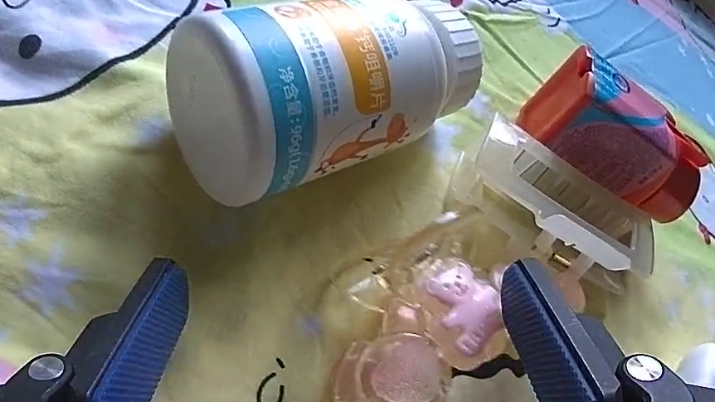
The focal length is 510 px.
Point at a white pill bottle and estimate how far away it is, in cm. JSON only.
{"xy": [319, 103], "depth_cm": 12.2}
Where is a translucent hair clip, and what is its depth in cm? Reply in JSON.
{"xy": [394, 385], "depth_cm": 10.5}
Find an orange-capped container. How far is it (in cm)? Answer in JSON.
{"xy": [610, 128], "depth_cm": 17.2}
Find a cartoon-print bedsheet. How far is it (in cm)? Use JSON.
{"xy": [21, 144], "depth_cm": 12.7}
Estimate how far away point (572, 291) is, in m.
0.152
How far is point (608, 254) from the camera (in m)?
0.156
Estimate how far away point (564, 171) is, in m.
0.173
